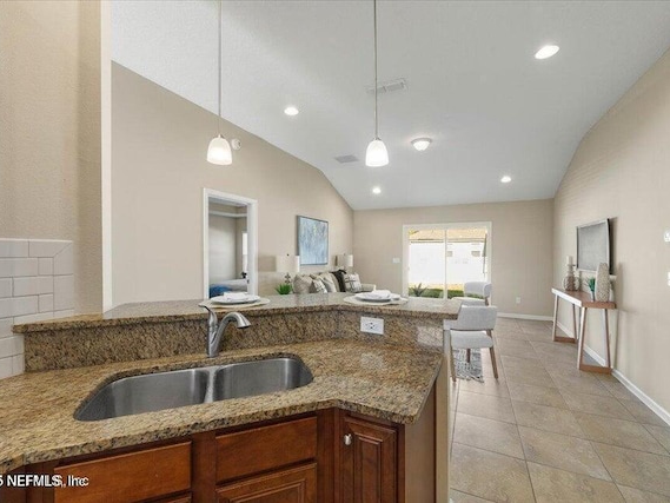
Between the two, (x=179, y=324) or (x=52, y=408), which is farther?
(x=179, y=324)

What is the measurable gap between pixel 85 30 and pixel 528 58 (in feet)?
10.5

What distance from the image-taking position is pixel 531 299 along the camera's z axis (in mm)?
5853

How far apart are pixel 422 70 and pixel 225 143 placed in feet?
6.65

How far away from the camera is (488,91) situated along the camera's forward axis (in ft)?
10.2

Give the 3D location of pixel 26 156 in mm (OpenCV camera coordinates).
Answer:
(-1229, -381, 1157)

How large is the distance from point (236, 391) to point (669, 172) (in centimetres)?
344

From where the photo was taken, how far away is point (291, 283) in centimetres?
502

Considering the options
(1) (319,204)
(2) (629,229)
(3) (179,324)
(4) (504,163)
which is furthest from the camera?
(1) (319,204)

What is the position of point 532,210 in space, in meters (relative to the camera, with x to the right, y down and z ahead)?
(4.06, -0.85, 5.95)

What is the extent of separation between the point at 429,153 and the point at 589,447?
13.3ft

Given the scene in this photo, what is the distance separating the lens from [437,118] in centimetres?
370

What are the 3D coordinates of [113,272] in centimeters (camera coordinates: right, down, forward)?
(-205, 19, 269)

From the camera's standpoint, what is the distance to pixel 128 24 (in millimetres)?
2289

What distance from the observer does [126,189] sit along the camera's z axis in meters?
2.80

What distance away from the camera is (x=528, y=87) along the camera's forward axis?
3.02m

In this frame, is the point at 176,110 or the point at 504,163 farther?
the point at 504,163

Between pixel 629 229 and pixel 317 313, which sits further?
pixel 629 229

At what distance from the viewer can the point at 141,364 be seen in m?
1.20

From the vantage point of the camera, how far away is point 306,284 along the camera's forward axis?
15.7 feet

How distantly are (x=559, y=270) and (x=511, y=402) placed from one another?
3.73m

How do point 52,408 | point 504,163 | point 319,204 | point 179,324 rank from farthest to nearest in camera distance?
point 319,204, point 504,163, point 179,324, point 52,408

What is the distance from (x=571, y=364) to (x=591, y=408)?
3.68ft
